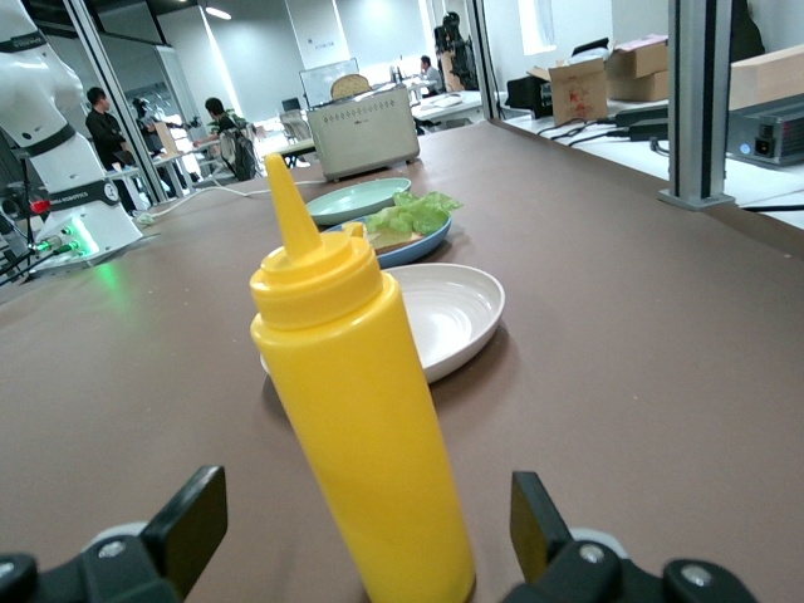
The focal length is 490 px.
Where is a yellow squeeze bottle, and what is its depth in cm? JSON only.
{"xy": [331, 329], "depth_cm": 13.3}
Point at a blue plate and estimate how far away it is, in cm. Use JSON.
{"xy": [417, 250], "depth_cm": 54.2}
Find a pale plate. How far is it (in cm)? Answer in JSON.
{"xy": [378, 189], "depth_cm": 89.6}
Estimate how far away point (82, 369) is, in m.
0.504
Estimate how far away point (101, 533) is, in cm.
28.0
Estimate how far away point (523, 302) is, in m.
0.415
